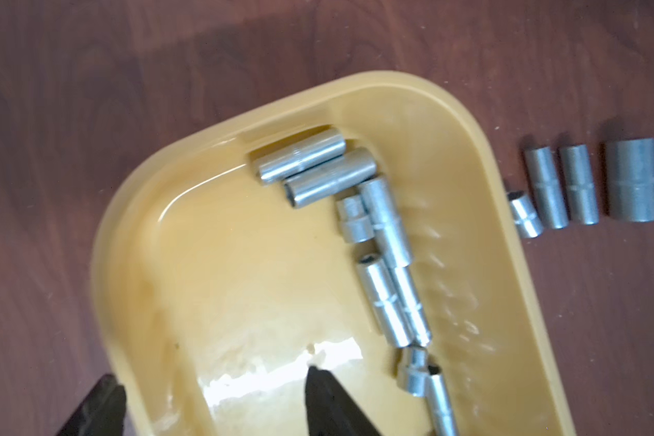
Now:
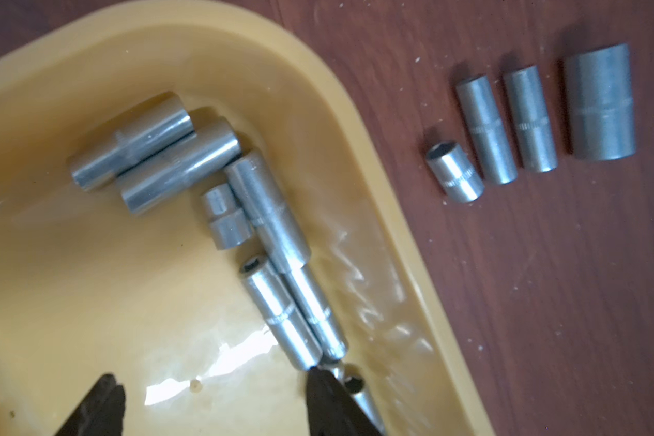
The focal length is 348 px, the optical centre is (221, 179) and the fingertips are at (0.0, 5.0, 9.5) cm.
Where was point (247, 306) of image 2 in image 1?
[357, 290]
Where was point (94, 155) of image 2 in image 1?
[279, 162]
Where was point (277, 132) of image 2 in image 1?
[403, 163]
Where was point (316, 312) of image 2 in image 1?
[411, 303]
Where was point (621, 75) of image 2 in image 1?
[649, 160]
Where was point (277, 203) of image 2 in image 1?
[395, 215]
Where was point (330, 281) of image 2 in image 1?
[424, 282]
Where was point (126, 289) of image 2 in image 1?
[272, 263]
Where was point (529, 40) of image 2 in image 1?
[579, 125]
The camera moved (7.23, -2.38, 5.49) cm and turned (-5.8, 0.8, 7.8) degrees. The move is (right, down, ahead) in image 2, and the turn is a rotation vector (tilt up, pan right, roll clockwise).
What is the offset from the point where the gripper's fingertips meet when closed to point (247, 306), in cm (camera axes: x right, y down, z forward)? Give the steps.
In image 1: (357, 290)
Lens distortion: small
Corrected for the turn = (357, 290) rotated by (5.8, -0.8, -7.8) degrees = (359, 234)
Shift in x = 359 - 247 = 112 px
Pixels from centre = 359 - 221 = 138 px
Depth = (focal length * move right - pixels from centre * move ahead) / shift = (348 * 7.23 - 138 * 5.49) / 112 = (2516.04 - 757.62) / 112 = 1758.42 / 112 = 15.7 cm
Right of the camera ≈ 1.2 cm
Down from the camera ≈ 5.4 cm
From the fingertips = (right, down, depth) - fingertips = (1.2, 5.4, 15.7) - (0.0, 5.0, 9.5) = (1.2, 0.4, 6.2) cm
Between the fingers? no
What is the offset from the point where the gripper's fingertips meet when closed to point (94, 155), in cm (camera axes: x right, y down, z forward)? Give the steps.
In image 1: (279, 162)
Lens distortion: small
Corrected for the turn = (279, 162) rotated by (5.8, -0.8, -7.8) degrees = (269, 119)
Shift in x = 269 - 94 = 175 px
Pixels from centre = 269 - 221 = 48 px
Depth = (focal length * move right - pixels from centre * move ahead) / shift = (348 * 7.23 - 48 * 5.49) / 175 = (2516.04 - 263.52) / 175 = 2252.52 / 175 = 12.9 cm
Right of the camera = (x - centre x) * depth / focal length = (94 - 221) * 12.9 / 348 = -4.7 cm
Down from the camera = (y - centre y) * depth / focal length = (155 - 179) * 12.9 / 348 = -0.9 cm
From the fingertips = (right, down, depth) - fingertips = (-4.7, -0.9, 12.9) - (0.0, 5.0, 9.5) = (-4.7, -5.9, 3.4) cm
Between the fingers? no
